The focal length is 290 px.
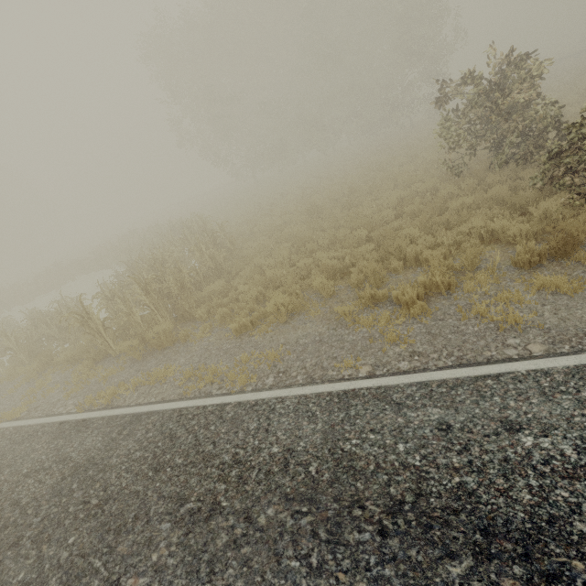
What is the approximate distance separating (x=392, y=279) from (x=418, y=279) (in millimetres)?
979

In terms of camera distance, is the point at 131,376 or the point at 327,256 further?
the point at 327,256

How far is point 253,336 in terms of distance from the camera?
6910 millimetres

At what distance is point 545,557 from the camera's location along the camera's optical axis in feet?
7.29

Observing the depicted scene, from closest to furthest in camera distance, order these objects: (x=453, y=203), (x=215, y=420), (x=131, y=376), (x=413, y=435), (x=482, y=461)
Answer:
(x=482, y=461)
(x=413, y=435)
(x=215, y=420)
(x=131, y=376)
(x=453, y=203)

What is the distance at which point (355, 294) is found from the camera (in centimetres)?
692

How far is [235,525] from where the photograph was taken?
3.20 meters

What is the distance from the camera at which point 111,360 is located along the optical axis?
8531 mm

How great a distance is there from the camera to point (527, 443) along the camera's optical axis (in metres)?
2.93

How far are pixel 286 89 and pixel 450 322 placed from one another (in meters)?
33.8

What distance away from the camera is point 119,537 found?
3.55 metres

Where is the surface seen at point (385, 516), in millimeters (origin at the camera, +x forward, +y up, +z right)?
(2799, -2138, 879)

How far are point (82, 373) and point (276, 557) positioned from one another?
25.9 feet

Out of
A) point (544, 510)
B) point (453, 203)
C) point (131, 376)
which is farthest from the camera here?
point (453, 203)

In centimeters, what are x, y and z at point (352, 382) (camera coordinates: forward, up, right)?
(447, -136, 91)

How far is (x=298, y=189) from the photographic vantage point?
20125 millimetres

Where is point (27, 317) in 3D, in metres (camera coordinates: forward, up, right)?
(13.73, -1.14, -12.42)

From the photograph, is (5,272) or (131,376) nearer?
(131,376)

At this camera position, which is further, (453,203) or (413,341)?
(453,203)

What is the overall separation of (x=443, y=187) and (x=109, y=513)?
12212 millimetres

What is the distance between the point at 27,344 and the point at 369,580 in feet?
44.6

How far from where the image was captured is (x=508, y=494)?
262 centimetres

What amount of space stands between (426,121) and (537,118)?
25.0 meters
